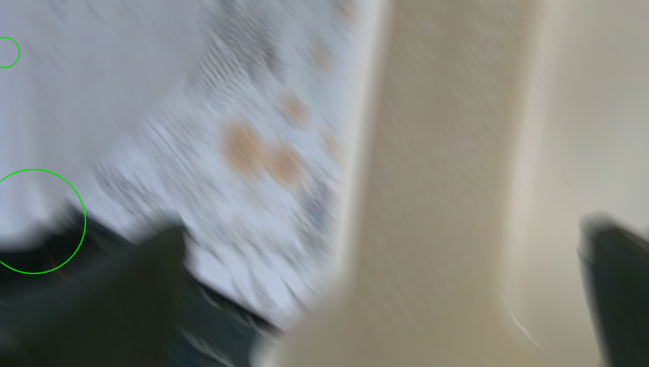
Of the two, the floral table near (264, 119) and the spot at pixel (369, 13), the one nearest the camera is the spot at pixel (369, 13).
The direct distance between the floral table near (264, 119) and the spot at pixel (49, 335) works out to forty centimetres.
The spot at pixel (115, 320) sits eleven centimetres from the camera.
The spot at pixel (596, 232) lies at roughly fourteen centimetres from the camera.
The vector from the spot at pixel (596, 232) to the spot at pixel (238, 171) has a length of thirty-nine centimetres.
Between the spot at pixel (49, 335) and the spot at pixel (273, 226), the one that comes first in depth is the spot at pixel (49, 335).
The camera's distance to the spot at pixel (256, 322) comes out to fifty-three centimetres.
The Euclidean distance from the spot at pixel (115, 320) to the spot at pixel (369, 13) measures sixteen centimetres.
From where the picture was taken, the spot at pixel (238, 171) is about fifty-one centimetres away.
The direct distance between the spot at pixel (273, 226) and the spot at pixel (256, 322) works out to eight centimetres.
